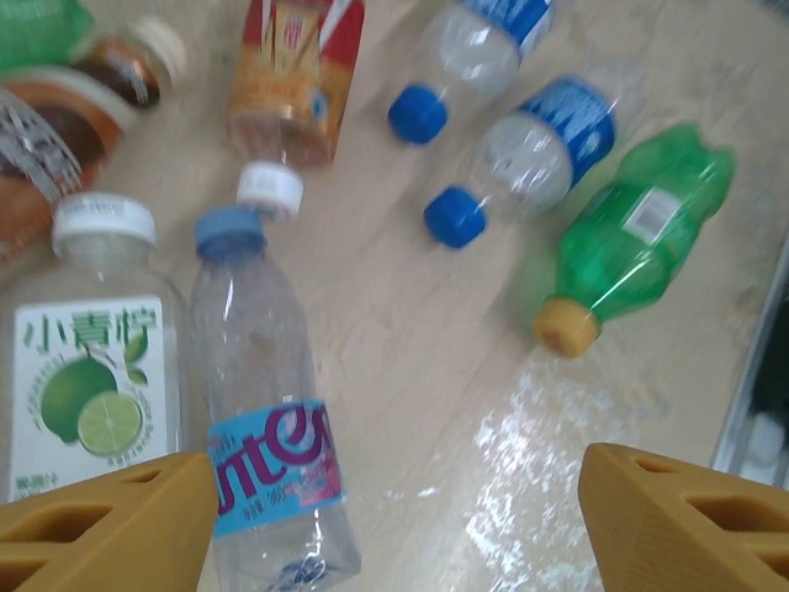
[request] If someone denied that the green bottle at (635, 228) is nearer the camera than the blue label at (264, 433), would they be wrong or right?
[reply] right
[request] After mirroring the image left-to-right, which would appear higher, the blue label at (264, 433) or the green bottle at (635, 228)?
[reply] the green bottle
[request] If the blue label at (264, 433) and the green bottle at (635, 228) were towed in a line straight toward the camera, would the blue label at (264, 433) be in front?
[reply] yes
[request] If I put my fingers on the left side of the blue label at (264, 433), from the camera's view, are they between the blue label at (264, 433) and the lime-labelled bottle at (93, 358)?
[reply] yes
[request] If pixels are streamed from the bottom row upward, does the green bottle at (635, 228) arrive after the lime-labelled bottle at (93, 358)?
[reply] yes
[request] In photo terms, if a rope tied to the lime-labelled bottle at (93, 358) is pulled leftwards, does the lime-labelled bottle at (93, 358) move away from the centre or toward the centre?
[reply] away from the centre
